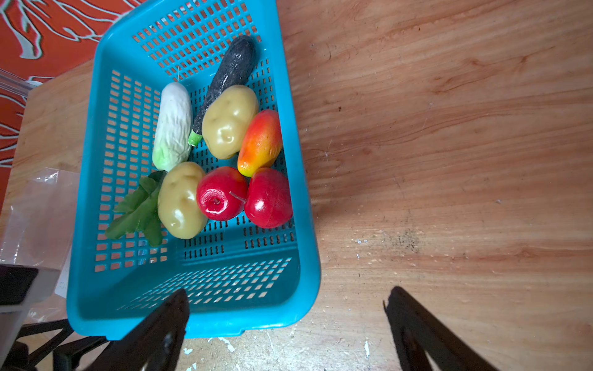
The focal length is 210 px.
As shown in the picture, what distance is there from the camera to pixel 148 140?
310 mm

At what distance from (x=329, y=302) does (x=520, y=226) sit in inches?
7.43

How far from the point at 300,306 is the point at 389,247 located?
12.7cm

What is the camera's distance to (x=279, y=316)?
13.9cm

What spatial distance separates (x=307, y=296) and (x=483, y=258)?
17.4 centimetres

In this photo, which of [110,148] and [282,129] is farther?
[110,148]

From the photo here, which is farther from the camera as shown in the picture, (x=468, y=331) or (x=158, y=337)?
(x=468, y=331)

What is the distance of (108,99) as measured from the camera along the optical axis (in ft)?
0.910

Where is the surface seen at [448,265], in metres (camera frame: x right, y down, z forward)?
(0.151, 0.077, 0.197)

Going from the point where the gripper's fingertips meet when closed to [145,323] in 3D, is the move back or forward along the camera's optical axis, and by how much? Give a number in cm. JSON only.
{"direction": "back", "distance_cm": 2.3}

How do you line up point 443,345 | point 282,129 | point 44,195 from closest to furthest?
point 443,345 → point 282,129 → point 44,195

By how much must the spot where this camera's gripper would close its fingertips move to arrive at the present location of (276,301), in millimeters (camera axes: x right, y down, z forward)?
(-8, 30, 51)

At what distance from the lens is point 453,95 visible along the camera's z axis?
8.81 inches

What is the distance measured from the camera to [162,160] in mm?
288

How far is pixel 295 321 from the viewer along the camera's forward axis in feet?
0.443

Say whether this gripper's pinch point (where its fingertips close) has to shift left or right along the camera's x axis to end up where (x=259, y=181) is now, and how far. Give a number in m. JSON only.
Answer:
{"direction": "left", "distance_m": 0.029}

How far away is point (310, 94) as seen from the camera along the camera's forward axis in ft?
0.923

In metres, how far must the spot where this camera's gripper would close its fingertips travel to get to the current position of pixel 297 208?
0.062

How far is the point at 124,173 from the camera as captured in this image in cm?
27.3

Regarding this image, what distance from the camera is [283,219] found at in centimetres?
21.7

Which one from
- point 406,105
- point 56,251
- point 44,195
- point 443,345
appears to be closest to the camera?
point 443,345

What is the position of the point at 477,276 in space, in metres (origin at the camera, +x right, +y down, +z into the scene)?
(0.170, 0.083, 0.189)

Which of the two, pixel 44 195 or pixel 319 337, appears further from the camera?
pixel 44 195

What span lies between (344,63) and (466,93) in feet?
0.460

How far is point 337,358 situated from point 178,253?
238mm

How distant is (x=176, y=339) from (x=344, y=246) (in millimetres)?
182

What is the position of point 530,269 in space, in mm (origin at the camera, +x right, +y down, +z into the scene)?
(206, 73, 178)
